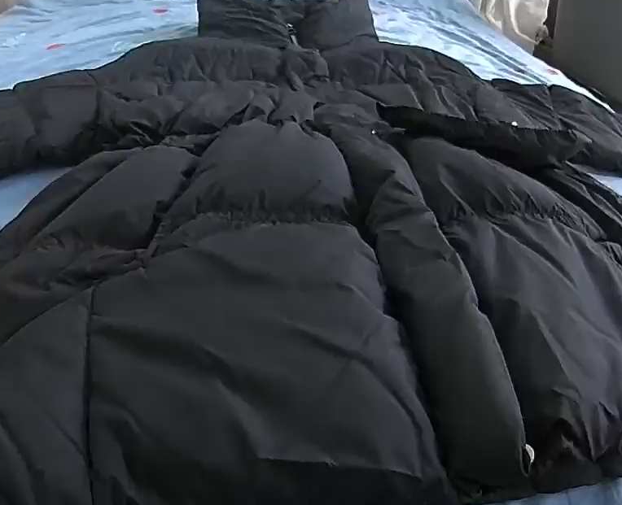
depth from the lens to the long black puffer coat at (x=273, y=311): 22.6 centimetres
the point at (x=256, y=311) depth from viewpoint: 22.6 centimetres
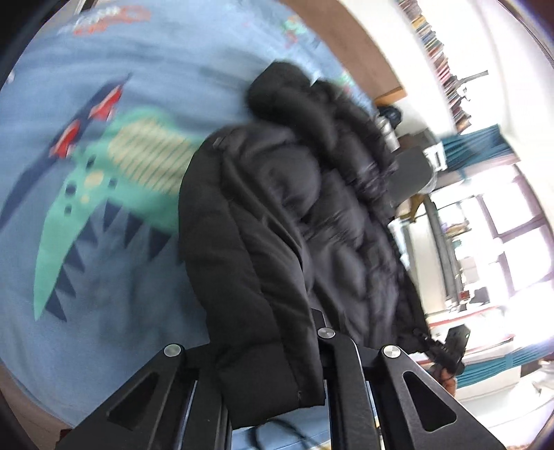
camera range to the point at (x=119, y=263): 12.4 centimetres
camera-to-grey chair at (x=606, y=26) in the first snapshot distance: 124.1 centimetres
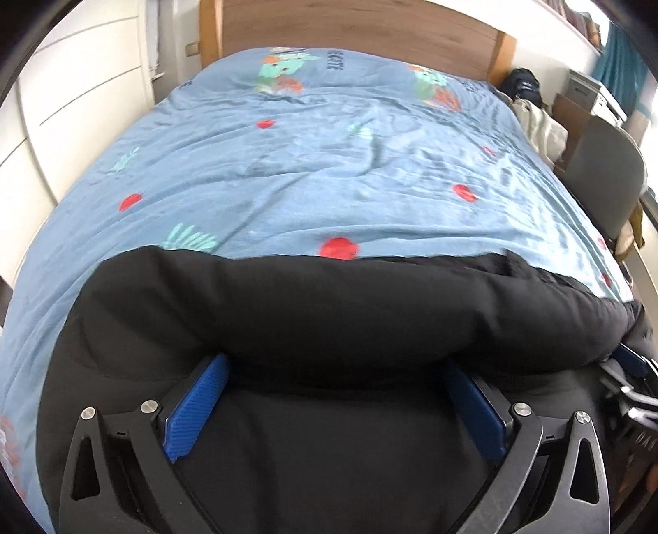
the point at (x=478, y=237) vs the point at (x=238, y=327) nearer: the point at (x=238, y=327)
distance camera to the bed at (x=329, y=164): 35.0 centimetres
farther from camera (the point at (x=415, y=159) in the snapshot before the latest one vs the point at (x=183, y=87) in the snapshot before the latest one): the point at (x=415, y=159) in the snapshot before the latest one
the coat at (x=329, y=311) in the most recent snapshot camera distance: 9.8 centimetres
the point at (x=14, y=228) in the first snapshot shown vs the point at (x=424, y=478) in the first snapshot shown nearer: the point at (x=424, y=478) in the first snapshot shown
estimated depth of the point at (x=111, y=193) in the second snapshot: 12.6 centimetres
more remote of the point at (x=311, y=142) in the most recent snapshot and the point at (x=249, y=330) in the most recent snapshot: the point at (x=311, y=142) in the most recent snapshot
